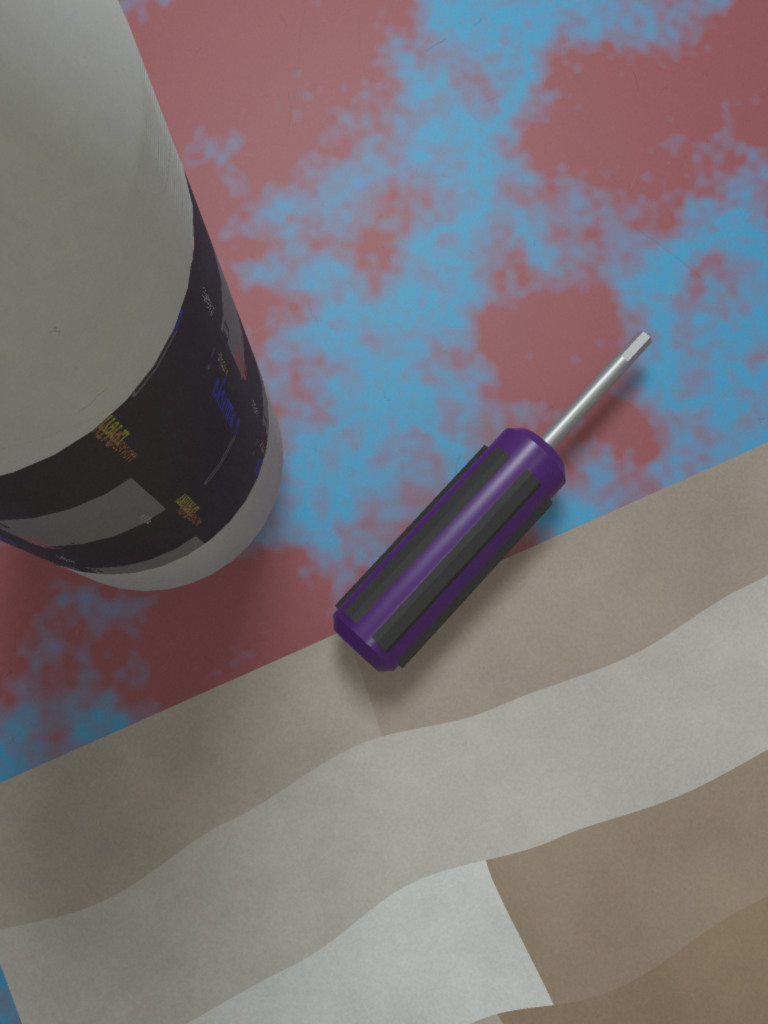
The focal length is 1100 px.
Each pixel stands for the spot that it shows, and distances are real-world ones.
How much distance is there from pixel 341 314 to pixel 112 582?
0.335 feet

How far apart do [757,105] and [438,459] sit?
0.484 feet

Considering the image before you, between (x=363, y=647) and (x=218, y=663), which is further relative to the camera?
(x=218, y=663)

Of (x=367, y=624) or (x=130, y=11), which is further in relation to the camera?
(x=130, y=11)

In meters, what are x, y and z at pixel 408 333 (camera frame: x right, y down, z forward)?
(0.007, -0.052, 0.323)

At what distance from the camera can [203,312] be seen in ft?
0.593

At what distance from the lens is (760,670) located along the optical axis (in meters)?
0.306

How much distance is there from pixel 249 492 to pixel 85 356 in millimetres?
131

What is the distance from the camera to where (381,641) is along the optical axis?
28.4cm

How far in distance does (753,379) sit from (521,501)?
3.34 inches

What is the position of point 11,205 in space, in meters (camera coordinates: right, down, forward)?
(-0.040, -0.033, 0.118)

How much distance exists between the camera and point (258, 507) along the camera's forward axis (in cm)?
29.4

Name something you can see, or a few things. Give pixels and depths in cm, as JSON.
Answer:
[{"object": "screwdriver", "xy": [463, 533], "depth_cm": 28.9}]

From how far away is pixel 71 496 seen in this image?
186mm

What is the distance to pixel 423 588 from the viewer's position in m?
0.286

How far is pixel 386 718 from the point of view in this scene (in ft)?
0.996

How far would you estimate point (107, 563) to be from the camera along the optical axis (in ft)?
0.826

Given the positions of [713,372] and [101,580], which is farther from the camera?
[713,372]
